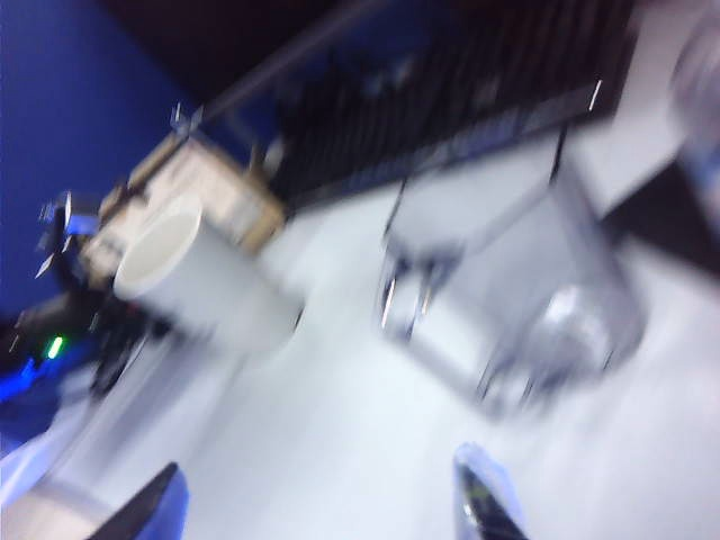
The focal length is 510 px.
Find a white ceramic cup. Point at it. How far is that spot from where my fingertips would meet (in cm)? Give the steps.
Where the fingertips would meet: pixel (318, 467), depth ≈ 9.6 cm
White ceramic cup: pixel (181, 269), depth ≈ 35.8 cm
Ahead = object depth - fingertip depth = 35.8 - 9.6 = 26.2 cm
Right of the fingertips ≈ -12.0 cm
Down from the fingertips ≈ -3.6 cm
Straight-line distance = √(ahead² + right² + down²) = √(26.2² + (-12.0)² + (-3.6)²) = 29.0 cm
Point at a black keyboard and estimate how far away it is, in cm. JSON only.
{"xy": [525, 68], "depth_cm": 38.6}
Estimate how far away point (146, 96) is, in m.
0.794
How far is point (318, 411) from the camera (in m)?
0.333
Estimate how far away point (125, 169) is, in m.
0.759
